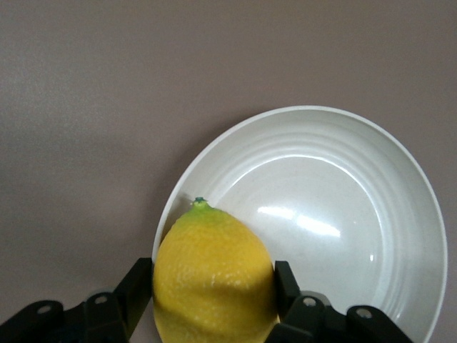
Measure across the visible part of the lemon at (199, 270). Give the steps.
True size ≈ 5.9 cm
Endpoints: (154, 270), (273, 270)
Size in pixels = 273 − 154 = 119 px
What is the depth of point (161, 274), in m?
0.133
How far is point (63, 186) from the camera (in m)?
0.162
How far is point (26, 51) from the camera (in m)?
0.159
